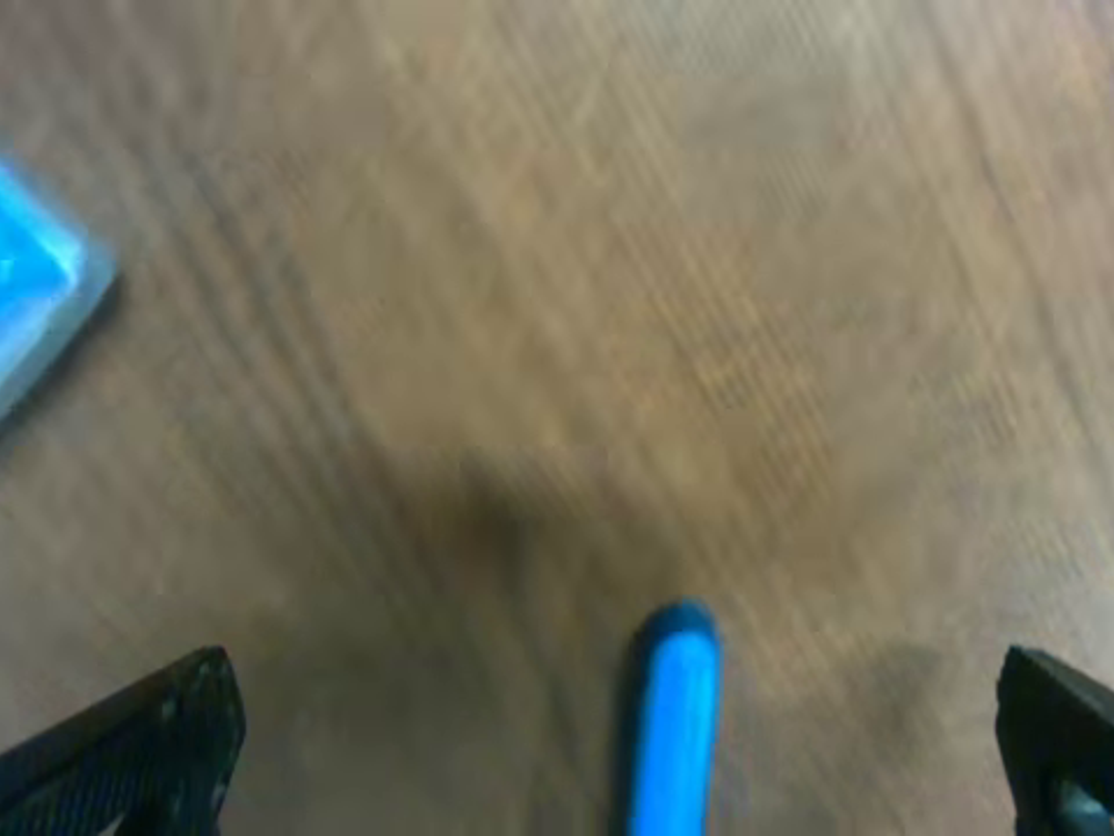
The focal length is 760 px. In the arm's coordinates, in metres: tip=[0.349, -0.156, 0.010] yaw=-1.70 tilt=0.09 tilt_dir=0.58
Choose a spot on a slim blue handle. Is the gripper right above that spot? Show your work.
Slim blue handle: at (683, 651)
Where the gripper would land: (608, 593)
Gap right in the image ≈ 0.012 m
Gap up in the image ≈ -0.004 m
Image right, in the arm's axes = (cos(yaw), sin(yaw)) = (cos(-1.70), sin(-1.70)) = (-0.129, -0.992)
Image up, in the arm's axes = (-sin(yaw), cos(yaw)) = (0.992, -0.129)
Move = gap right × image right + gap up × image up = 0.012 × (-0.129, -0.992) + (-0.004) × (0.992, -0.129) = (-0.006, -0.011) m
Goal = tip + move = (0.349, -0.156) + (-0.006, -0.011) = (0.343, -0.167) m
Distance to move = √((-0.006)² + (-0.011)²) = 0.013 m
Lined up (within 0.02 m)? 0.013 < 0.02, so yes
